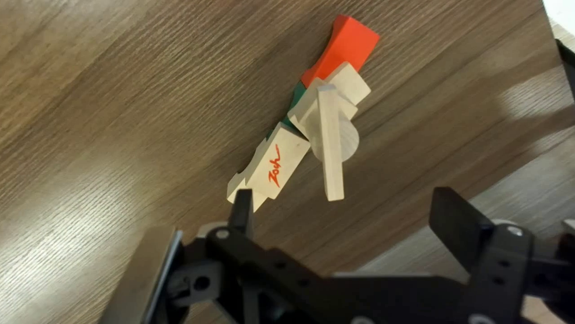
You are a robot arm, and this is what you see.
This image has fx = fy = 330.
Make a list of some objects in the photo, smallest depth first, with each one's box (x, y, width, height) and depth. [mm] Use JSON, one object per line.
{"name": "wooden block", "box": [317, 85, 27, 116], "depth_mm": 191}
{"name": "wooden block", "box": [310, 111, 49, 51], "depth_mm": 217}
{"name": "wooden block", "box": [301, 15, 78, 74], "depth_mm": 250}
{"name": "wooden block", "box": [325, 62, 46, 44], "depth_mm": 252}
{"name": "wooden block", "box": [245, 122, 65, 77], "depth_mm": 271}
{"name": "wooden block", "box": [289, 81, 17, 29], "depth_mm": 279}

